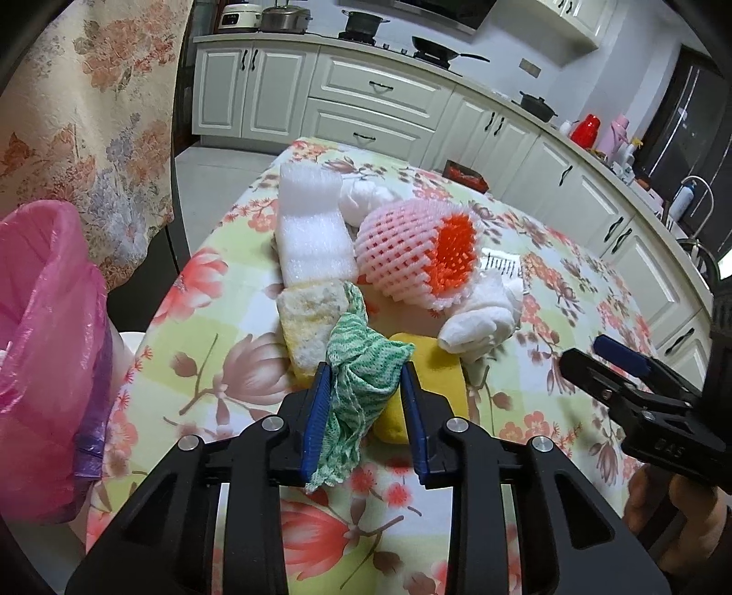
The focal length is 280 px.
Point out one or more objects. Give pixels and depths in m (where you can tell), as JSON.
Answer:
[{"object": "white foam block", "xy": [311, 234], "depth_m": 0.206}, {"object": "floral table", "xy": [220, 256], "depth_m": 0.210}, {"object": "worn sponge", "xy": [311, 316], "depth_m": 0.168}, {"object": "green-and-white mesh cloth", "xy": [362, 366]}, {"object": "yellow sponge", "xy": [430, 380], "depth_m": 0.160}, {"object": "pink bag", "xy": [41, 339]}]

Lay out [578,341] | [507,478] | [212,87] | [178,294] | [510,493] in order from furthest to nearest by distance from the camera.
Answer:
[212,87], [578,341], [178,294], [510,493], [507,478]

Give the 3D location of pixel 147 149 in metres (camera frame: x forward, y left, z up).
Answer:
(0.319, 0.378, 0.263)

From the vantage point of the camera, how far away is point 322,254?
20.2 centimetres

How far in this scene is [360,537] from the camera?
0.391 feet

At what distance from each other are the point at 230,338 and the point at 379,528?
0.15 metres

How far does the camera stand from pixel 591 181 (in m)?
0.87

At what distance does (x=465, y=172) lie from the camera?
143.5cm

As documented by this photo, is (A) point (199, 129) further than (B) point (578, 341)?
Yes

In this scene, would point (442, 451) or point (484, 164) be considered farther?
point (484, 164)

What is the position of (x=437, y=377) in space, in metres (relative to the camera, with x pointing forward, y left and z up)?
(0.163, -0.042, -0.045)

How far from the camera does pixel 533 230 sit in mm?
423

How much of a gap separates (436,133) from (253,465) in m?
1.70

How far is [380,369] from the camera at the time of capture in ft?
0.37

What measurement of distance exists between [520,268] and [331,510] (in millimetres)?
229

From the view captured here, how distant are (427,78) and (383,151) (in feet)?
1.73

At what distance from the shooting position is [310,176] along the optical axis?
203mm

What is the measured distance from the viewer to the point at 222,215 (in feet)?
3.64
